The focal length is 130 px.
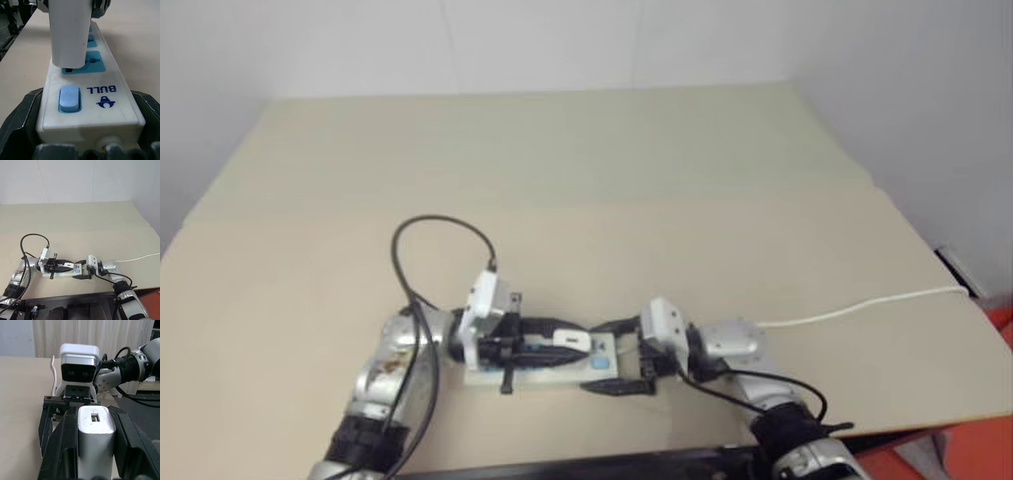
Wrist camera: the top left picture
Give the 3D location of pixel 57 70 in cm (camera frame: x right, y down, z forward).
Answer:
(-1.6, -0.7, 9.3)

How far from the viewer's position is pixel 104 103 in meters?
0.070

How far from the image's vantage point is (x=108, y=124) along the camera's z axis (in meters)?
0.062

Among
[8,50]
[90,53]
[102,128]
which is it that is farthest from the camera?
[8,50]

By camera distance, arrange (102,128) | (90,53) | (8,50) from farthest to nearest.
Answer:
1. (8,50)
2. (90,53)
3. (102,128)

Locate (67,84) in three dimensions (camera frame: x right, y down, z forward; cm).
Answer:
(-0.8, 0.3, 8.1)

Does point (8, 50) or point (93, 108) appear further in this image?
point (8, 50)

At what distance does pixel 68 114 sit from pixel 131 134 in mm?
33

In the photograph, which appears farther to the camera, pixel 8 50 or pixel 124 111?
pixel 8 50

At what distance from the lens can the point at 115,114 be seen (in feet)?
0.214

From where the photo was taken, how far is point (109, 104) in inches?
2.71

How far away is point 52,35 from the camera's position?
72mm

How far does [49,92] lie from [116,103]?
0.038 meters

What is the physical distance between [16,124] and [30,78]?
0.097m

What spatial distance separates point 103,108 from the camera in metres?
0.068

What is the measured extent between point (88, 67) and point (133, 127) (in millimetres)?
48

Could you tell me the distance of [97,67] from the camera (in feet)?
0.308

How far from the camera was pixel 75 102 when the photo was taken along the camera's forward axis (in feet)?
0.221

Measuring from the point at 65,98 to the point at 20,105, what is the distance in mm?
23

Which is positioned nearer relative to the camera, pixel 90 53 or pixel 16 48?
pixel 90 53

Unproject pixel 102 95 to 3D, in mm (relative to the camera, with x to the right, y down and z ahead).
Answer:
(12, 8, 73)

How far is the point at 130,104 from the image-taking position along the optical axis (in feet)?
0.226
